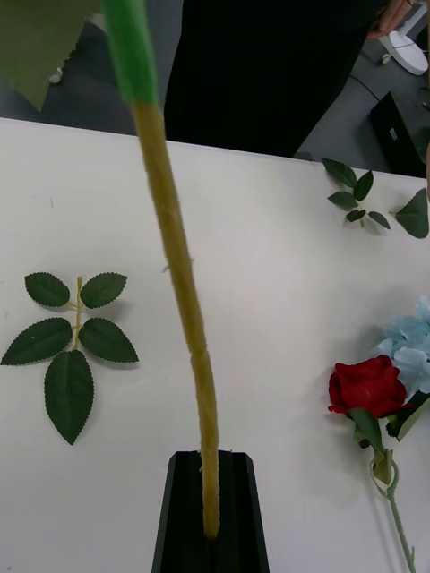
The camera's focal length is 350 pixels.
the surface at column 408, row 267 or the surface at column 153, row 278 nearer to camera
=> The surface at column 153, row 278
How far are the surface at column 325, row 124 and the surface at column 319, row 246 from each other?
=> Around 194.4 cm
How far off is the surface at column 319, row 246 from whoever took this picture?
=> Around 51.1 cm
Length of the straight line joining the surface at column 408, row 267 and the surface at column 236, row 337?
=> Around 36.8 cm
How far is the surface at column 325, row 124 from me, looking through this camera?
=> Around 212.9 cm
In this picture, how far from the camera is the surface at column 127, row 202?
=> Around 40.5 cm
